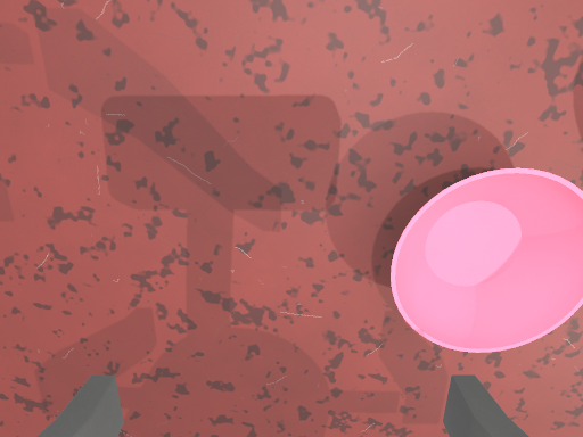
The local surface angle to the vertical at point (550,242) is 44 degrees.
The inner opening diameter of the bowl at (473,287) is 7.8 centimetres.
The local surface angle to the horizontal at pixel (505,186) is 48 degrees.
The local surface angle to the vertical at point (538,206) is 44 degrees.
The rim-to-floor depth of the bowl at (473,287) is 2.2 centimetres.
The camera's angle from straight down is 22 degrees.
